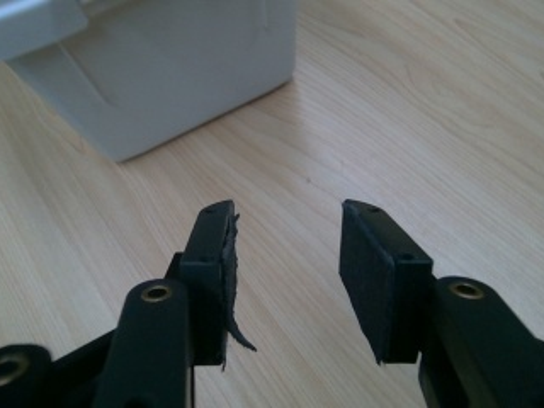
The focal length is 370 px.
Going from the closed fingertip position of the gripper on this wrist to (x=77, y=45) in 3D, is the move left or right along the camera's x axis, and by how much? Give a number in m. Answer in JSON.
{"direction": "left", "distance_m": 0.099}

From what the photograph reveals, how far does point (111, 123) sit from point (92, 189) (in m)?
0.059

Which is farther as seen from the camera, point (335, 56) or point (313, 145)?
point (335, 56)

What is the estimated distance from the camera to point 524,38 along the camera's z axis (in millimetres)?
284

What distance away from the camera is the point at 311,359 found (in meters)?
0.205

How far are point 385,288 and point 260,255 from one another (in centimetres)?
16.1

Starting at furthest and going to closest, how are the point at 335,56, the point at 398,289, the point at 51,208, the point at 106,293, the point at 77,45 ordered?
the point at 335,56, the point at 51,208, the point at 106,293, the point at 77,45, the point at 398,289

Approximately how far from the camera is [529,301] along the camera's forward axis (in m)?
0.209

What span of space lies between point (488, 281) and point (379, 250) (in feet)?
0.575

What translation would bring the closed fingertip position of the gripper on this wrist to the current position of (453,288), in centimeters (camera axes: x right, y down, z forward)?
(3.0, 0.9, -4.2)

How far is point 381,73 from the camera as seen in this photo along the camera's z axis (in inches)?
11.09

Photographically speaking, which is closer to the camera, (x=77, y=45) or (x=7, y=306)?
(x=77, y=45)

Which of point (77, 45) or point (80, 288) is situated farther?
point (80, 288)

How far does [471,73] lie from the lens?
0.275m

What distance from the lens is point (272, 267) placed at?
0.228 metres

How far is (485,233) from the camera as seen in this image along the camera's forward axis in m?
0.226

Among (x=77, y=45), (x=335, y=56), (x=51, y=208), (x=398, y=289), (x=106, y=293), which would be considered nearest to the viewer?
(x=398, y=289)

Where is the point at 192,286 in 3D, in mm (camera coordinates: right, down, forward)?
(-16, 16, 73)

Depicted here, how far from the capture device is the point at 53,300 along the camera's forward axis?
9.05 inches

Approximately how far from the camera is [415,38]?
11.55 inches

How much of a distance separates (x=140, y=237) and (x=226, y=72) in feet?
0.403

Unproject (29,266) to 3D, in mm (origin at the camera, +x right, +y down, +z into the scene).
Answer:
(-163, 42, 241)

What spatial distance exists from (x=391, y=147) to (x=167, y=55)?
0.512ft

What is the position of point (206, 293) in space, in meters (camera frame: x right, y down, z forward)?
(-0.013, 0.018, 0.073)

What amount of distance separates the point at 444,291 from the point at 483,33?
296 millimetres

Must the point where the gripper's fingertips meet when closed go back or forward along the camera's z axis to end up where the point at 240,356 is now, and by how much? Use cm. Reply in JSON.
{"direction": "forward", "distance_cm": 9.6}

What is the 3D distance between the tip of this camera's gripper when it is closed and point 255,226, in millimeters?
128
